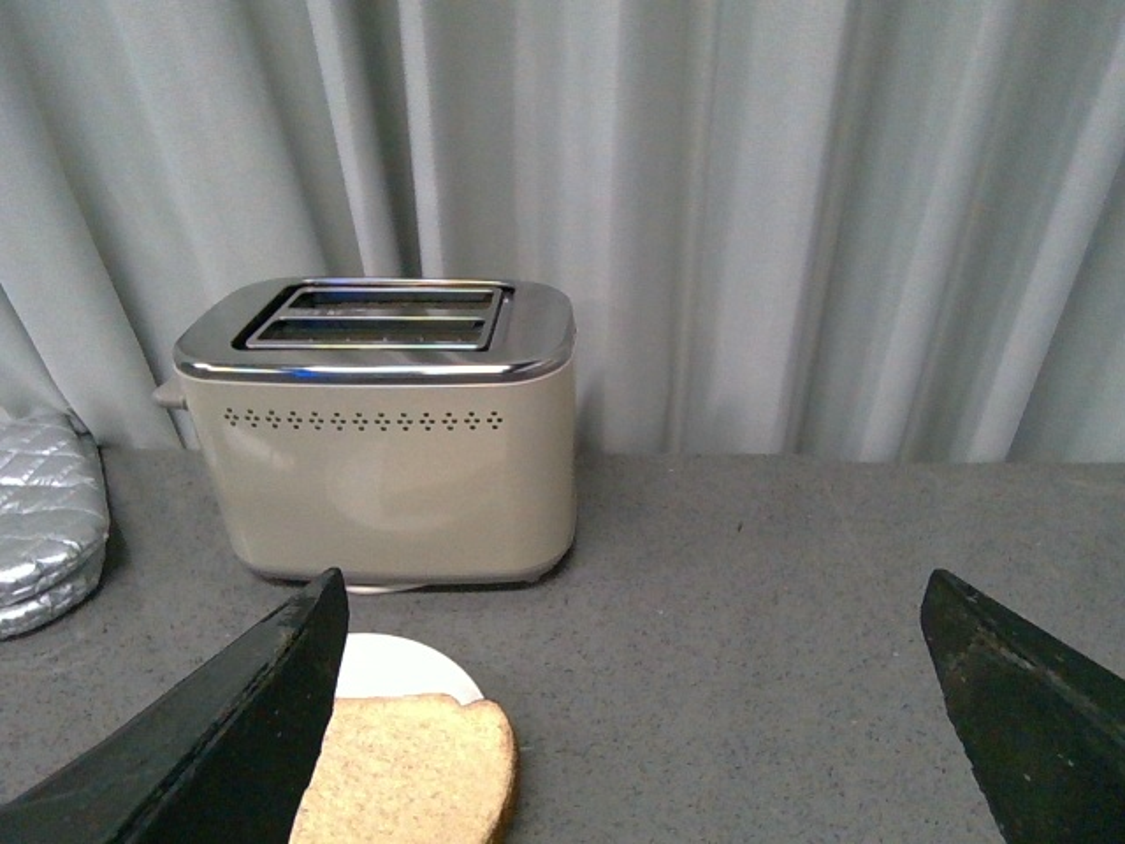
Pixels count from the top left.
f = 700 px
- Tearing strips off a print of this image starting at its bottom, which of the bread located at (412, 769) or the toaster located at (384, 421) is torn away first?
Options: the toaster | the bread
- the bread
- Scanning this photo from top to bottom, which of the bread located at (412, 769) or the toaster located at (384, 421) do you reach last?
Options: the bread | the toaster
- the bread
